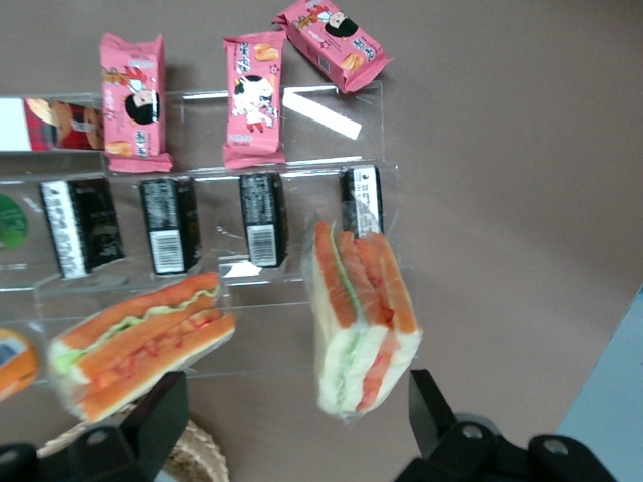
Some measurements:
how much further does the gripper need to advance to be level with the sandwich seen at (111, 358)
4.1cm

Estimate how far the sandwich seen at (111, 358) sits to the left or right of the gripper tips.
Left 10.1cm

